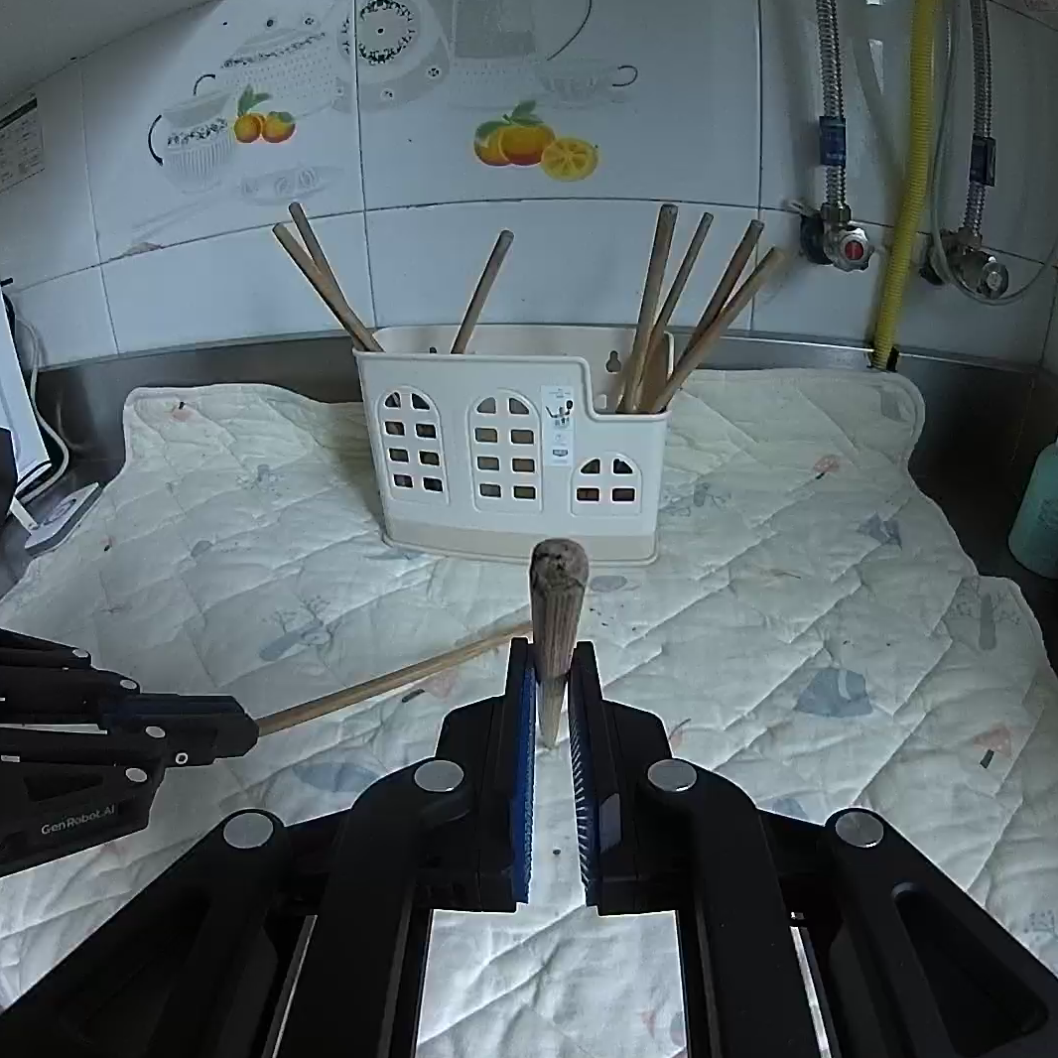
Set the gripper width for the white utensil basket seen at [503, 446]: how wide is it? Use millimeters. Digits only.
186
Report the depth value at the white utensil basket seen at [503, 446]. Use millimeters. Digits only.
369
